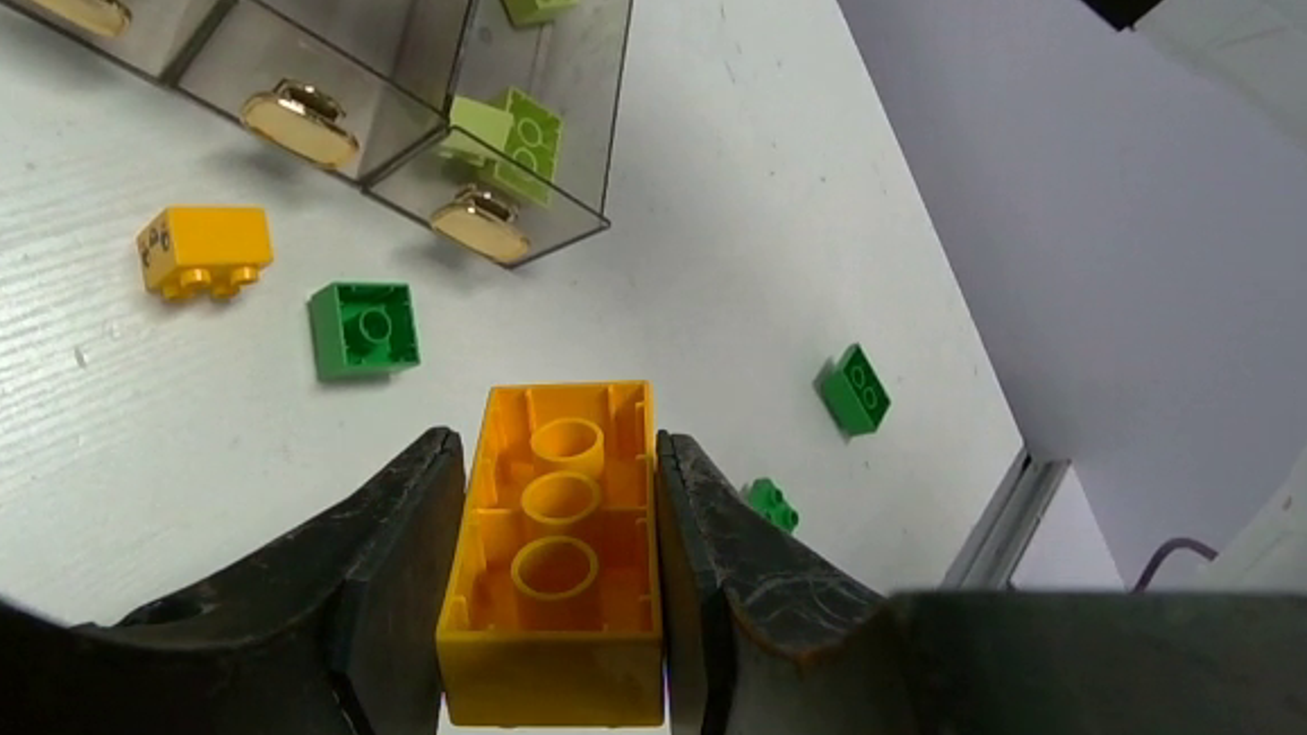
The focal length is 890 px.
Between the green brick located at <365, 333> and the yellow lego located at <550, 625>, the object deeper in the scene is the green brick.
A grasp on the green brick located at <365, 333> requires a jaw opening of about 3.6 centimeters.
